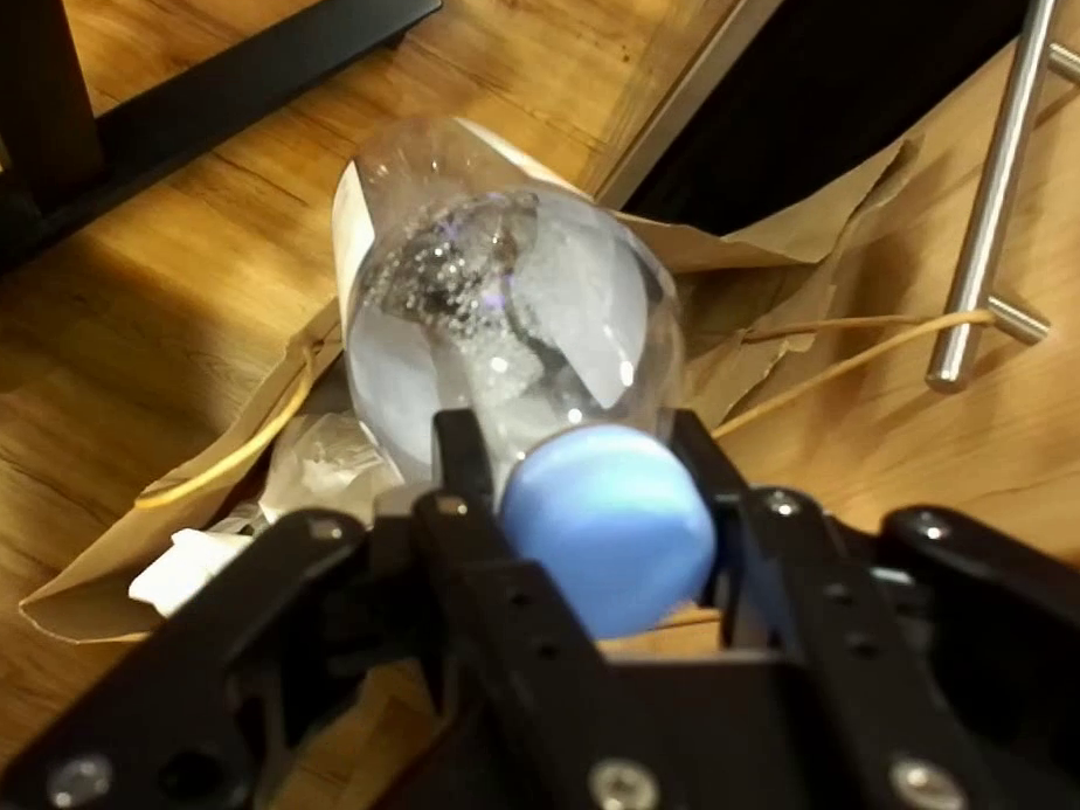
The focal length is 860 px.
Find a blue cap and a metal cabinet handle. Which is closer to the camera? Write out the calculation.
Blue cap: at (606, 516), depth ≈ 13.4 cm
Metal cabinet handle: at (1043, 54), depth ≈ 32.3 cm
Depths: 13.4 < 32.3
Closer: blue cap
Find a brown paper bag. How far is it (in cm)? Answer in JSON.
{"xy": [81, 607], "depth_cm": 40.6}
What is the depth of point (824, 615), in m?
0.093
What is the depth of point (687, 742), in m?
0.085
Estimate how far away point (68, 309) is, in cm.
88.4
